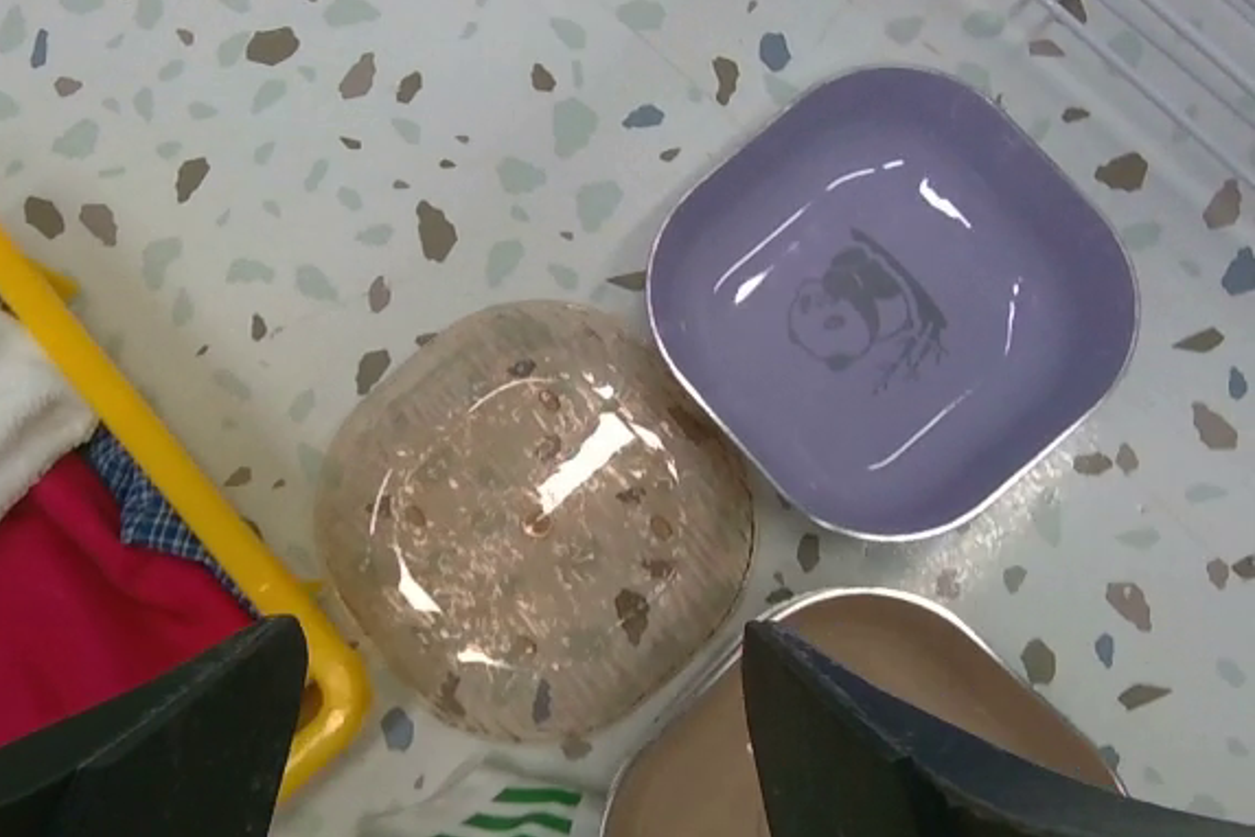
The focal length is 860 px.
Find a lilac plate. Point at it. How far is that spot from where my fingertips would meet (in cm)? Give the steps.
Where the fingertips would meet: pixel (520, 634), depth ≈ 14.8 cm
Lilac plate: pixel (892, 299), depth ≈ 31.7 cm
Forward = object depth - fingertip depth = 31.7 - 14.8 = 16.9 cm
Right of the fingertips ≈ 12.9 cm
Down from the fingertips ≈ -9.7 cm
Total distance = sqrt(forward^2 + right^2 + down^2) = sqrt(16.9^2 + 12.9^2 + (-9.7)^2) = 23.4 cm
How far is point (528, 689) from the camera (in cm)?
31.1
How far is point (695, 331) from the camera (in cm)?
31.2
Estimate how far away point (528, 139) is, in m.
0.330
